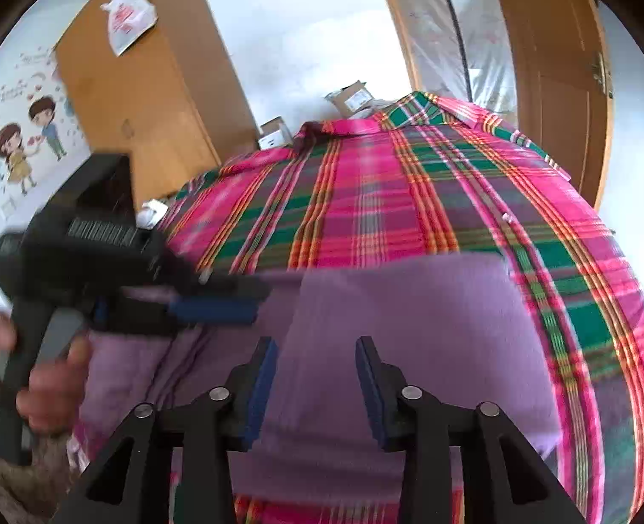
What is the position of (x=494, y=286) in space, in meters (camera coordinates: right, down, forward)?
(0.111, 0.015, 0.143)

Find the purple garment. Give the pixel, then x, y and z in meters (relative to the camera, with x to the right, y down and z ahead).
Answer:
(405,323), at (0.049, 0.036, 0.147)

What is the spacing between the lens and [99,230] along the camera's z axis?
0.080 m

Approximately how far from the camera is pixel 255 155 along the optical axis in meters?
0.600

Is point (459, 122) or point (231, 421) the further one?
point (459, 122)

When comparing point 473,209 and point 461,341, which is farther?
point 473,209

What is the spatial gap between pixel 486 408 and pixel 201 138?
1.246 meters

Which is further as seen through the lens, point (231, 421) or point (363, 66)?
point (363, 66)

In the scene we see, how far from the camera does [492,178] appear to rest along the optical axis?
0.277 meters

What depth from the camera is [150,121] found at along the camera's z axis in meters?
0.910

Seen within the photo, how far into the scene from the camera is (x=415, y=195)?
28.7 cm

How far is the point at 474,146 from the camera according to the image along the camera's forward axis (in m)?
0.362

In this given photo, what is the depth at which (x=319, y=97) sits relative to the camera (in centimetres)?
130.3

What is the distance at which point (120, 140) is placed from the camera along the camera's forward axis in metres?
0.964

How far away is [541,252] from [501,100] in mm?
1908

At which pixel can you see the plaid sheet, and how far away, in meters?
[405, 204], 0.278 meters

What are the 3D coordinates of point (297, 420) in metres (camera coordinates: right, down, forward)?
(-0.013, 0.085, 0.122)

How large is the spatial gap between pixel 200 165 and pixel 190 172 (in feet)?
0.248

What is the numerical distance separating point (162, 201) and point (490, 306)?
124.4 cm
